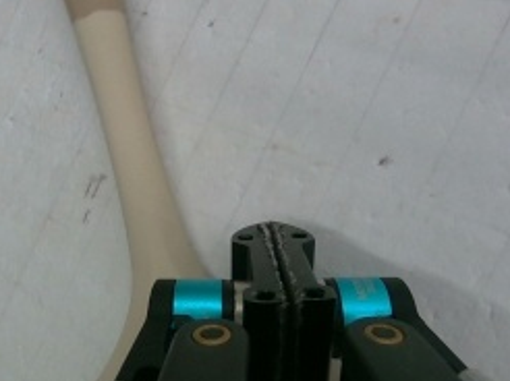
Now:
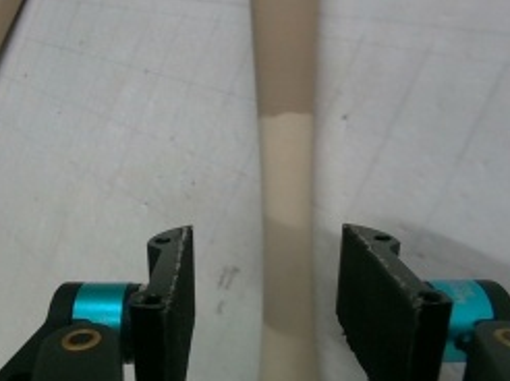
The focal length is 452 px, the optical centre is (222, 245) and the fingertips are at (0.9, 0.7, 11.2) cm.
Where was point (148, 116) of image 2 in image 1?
[15, 28]
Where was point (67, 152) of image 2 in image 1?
out of view
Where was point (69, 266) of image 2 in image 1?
out of view
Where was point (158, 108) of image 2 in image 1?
[26, 19]
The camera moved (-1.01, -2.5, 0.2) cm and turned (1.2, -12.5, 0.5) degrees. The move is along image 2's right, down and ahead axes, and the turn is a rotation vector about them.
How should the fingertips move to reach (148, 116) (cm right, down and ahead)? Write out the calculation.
Match in image 1: (15, 28)
Lens distortion: small
With the camera's turn undone = (15, 28) rotated by (-1.2, 12.5, -0.5) degrees = (125, 55)
Parallax in y = 55 - 116 = -61 px
Pixels from centre = 55 - 245 = -190 px
Depth = (focal length * move down - pixels from centre * move ahead) / parallax = (452 * (-2.5) - (-190) * 0.2) / (-61) = (-1130 - (-38)) / (-61) = -1092 / (-61) = 17.9 cm
Right of the camera = (x - centre x) * depth / focal length = (148 - 222) * 17.9 / 452 = -2.9 cm
Down from the camera = (y - centre y) * depth / focal length = (116 - 245) * 17.9 / 452 = -5.1 cm
From the fingertips = (right, down, depth) - fingertips = (-2.9, -5.1, 17.9) - (0.9, 0.7, 11.2) = (-3.8, -5.8, 6.7) cm
If I closed now, would that point be between the fingertips? no
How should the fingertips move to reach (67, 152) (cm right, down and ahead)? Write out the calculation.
Match in image 1: out of view, so can't triangulate
Estimated depth ~ 20.5 cm
Right of the camera = (x - centre x) * depth / focal length = (67 - 222) * 20.5 / 452 = -7.0 cm
Down from the camera = (y - centre y) * depth / focal length = (152 - 245) * 20.5 / 452 = -4.2 cm
From the fingertips = (right, down, depth) - fingertips = (-7.0, -4.2, 20.5) - (0.9, 0.7, 11.2) = (-7.9, -4.9, 9.3) cm
If I closed now, would that point be between the fingertips? no
